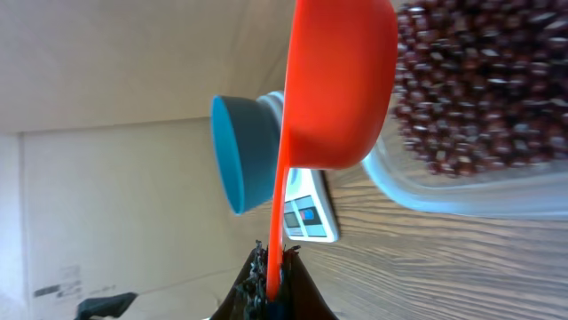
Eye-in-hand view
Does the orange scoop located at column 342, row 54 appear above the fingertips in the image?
yes
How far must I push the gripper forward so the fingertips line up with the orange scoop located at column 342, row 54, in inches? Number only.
0.8
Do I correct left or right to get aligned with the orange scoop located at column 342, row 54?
right
